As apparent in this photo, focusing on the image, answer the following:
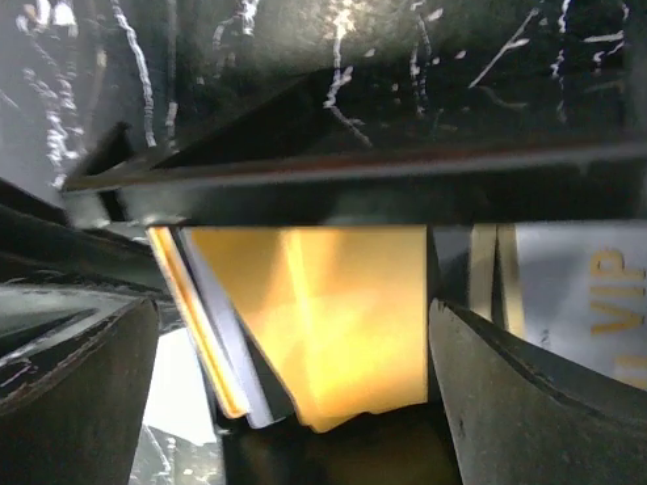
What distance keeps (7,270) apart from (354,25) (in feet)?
0.415

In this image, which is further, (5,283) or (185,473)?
(185,473)

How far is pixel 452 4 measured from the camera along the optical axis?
126mm

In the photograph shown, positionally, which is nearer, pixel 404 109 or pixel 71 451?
pixel 71 451

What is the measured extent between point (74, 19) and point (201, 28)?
0.056 meters

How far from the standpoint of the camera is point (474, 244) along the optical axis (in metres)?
0.145

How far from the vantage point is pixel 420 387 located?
16.6 cm

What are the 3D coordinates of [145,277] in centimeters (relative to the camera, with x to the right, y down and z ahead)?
(-7.0, 1.4, 19.9)

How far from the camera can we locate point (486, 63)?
130 millimetres

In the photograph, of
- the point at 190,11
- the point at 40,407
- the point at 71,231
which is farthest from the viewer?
the point at 71,231

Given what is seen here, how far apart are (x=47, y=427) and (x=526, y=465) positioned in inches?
3.16

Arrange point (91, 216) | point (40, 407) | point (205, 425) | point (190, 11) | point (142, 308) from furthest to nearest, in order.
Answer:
point (205, 425) > point (190, 11) > point (142, 308) > point (91, 216) > point (40, 407)

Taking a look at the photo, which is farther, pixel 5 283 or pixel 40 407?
pixel 5 283

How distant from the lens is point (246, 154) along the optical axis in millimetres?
125

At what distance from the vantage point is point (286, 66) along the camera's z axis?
6.03 inches

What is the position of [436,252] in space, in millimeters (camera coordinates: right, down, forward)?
(31, 3, 144)

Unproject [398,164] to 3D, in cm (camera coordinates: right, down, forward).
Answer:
(1.0, -1.0, 6.7)

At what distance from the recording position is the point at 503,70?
12.9cm

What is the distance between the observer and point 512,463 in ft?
0.308

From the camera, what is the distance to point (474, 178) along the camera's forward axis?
6.2cm

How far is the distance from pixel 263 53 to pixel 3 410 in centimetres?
12.0

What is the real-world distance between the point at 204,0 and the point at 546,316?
0.140 metres

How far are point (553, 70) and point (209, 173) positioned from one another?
3.51 inches
